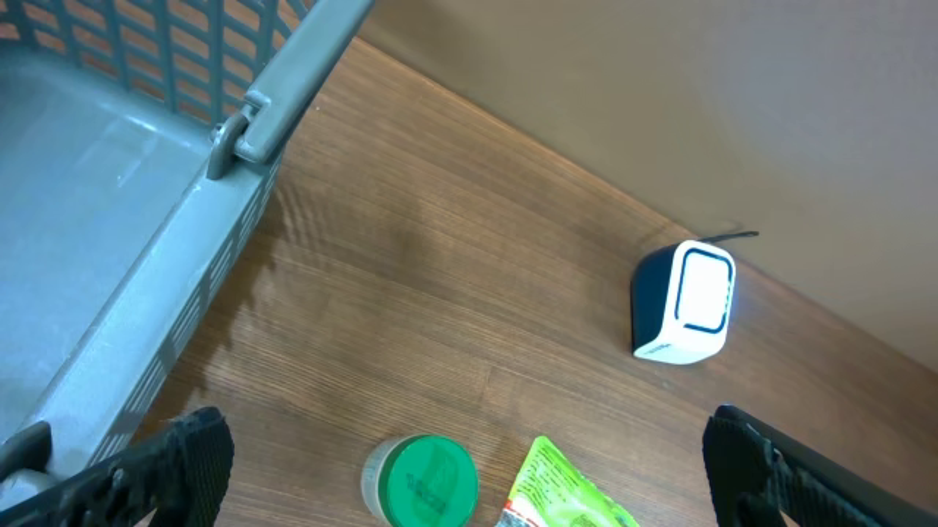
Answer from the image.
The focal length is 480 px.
(1) Give me the signed offset of the green packet from the camera along each of the axes x right, y down, z forward, in inches.
Solution: (2.9, 8.0, 16.3)
(2) so where's the green round lid relative to the camera? x, y, z please, in inches, axes x right, y down, z forward.
Solution: (-1.1, 5.8, 12.6)
